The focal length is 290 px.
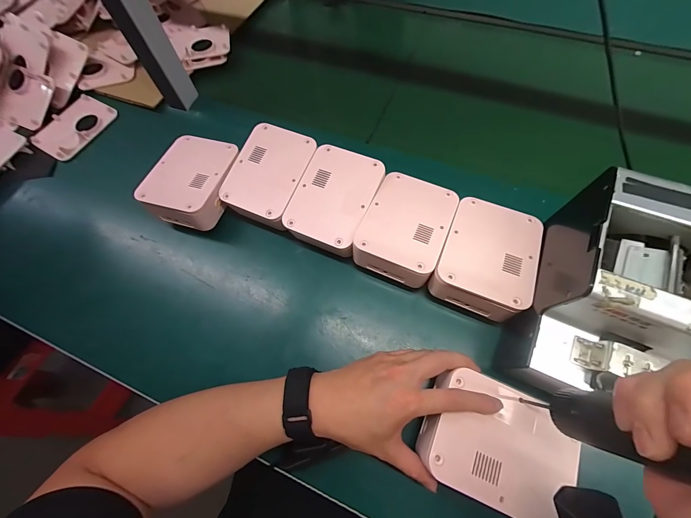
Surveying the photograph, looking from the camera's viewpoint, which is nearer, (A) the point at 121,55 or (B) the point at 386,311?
(B) the point at 386,311

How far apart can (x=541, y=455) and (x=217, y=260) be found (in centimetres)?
41.4

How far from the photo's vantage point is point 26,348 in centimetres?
65.7

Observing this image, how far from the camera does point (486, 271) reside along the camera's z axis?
316 millimetres

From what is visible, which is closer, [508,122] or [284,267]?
[284,267]

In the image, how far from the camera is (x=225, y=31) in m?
0.570

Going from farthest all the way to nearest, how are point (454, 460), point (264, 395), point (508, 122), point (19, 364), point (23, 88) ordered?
1. point (19, 364)
2. point (23, 88)
3. point (508, 122)
4. point (264, 395)
5. point (454, 460)

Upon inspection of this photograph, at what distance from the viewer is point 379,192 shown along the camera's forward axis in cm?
36.9

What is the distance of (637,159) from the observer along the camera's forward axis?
0.438m

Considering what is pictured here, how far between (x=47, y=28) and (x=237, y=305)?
64.1 cm

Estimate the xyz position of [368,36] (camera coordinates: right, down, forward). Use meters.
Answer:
(0.058, -0.558, 0.739)

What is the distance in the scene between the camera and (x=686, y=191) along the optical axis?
9.34 inches

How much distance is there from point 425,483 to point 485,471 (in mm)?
55

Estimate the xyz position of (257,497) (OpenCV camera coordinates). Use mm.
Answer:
(-112, 304, 375)

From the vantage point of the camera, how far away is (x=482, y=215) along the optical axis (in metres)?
0.350

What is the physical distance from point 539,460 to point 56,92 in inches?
34.35

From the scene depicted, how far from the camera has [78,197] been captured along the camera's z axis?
21.03 inches

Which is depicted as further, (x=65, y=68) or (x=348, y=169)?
(x=65, y=68)

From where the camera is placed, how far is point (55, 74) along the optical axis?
53.1 centimetres

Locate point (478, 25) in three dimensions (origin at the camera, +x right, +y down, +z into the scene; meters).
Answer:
(0.254, -0.445, 0.560)

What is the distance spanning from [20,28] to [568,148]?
0.904 metres

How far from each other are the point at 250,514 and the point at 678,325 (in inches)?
18.50

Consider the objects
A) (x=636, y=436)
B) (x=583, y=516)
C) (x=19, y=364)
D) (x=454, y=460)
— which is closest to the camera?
(x=636, y=436)
